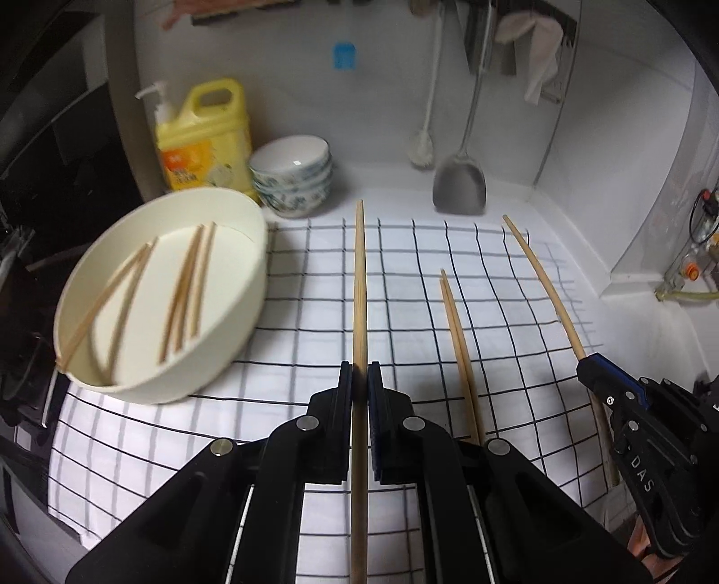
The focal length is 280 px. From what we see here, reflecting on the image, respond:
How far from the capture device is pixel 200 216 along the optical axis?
1.094 feet

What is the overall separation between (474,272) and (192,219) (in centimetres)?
40.1

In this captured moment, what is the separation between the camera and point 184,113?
0.251 m

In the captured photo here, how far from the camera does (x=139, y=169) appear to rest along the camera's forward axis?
1.009 ft

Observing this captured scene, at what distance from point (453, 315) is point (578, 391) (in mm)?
186

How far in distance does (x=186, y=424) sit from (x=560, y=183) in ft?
2.247

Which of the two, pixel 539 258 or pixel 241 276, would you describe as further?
pixel 539 258

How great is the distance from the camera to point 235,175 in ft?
1.125

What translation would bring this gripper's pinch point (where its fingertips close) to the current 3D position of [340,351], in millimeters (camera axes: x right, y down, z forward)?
(-18, 15, 133)

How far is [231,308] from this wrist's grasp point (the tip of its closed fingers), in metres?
0.120

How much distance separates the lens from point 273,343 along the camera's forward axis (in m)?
0.263

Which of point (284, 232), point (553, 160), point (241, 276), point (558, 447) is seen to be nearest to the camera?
point (558, 447)

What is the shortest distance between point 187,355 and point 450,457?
0.182 meters

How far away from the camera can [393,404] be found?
9.1 cm

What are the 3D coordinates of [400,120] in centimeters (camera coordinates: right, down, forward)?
(6.5, -29.1, 37.5)

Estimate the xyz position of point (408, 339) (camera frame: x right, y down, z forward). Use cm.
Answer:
(5.0, 4.0, 27.6)

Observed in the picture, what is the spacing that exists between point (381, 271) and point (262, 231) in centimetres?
14.9

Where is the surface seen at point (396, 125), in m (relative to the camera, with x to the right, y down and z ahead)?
(0.060, -0.285, 0.383)

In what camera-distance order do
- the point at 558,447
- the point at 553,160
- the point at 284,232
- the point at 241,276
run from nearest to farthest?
the point at 558,447
the point at 241,276
the point at 284,232
the point at 553,160

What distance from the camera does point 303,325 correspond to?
0.918 feet

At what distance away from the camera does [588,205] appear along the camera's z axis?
1.126 ft

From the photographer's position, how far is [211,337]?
183 mm

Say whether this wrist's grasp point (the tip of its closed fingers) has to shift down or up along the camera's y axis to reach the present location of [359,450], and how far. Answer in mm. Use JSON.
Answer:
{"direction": "down", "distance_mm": 31}

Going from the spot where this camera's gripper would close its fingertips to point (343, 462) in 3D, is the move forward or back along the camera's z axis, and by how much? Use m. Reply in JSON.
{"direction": "back", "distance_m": 0.064}

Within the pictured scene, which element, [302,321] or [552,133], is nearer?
[302,321]

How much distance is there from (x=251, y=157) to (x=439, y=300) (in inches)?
12.76

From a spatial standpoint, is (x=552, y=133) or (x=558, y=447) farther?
(x=552, y=133)
